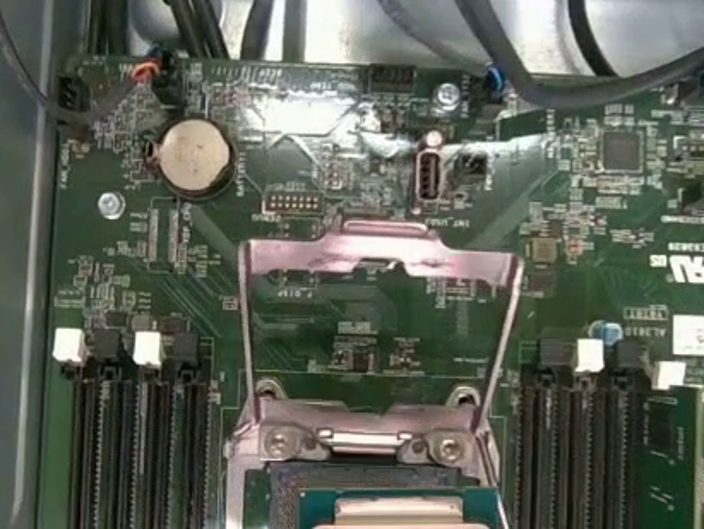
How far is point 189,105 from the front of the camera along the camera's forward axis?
0.658 ft

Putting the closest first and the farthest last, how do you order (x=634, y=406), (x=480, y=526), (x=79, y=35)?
(x=480, y=526), (x=634, y=406), (x=79, y=35)

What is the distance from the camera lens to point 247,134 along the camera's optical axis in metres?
0.199

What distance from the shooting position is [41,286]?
0.191 metres

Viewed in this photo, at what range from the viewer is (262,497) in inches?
7.27

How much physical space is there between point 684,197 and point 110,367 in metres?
0.169

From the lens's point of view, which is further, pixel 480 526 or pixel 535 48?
pixel 535 48

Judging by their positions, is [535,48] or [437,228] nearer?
[437,228]

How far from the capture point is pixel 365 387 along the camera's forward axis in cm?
19.0

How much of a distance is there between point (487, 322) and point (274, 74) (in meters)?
0.094

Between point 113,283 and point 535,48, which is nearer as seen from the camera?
point 113,283

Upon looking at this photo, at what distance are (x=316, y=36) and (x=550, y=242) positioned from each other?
9.7cm

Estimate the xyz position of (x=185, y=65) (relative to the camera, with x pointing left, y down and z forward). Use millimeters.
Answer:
(48, -57, 202)

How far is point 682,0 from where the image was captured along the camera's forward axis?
219 millimetres

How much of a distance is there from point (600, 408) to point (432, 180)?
0.079 m

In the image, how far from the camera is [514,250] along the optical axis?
0.196m

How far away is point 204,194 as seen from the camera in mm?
194

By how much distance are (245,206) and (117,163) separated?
39 mm

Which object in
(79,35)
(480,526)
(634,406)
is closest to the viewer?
(480,526)

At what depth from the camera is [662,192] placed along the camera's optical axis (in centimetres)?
19.8

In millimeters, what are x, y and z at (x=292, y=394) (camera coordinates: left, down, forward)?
(17, 37, 190)

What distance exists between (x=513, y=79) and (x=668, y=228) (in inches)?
2.60

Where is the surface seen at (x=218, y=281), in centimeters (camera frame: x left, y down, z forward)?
(3.8, 0.5, 19.4)
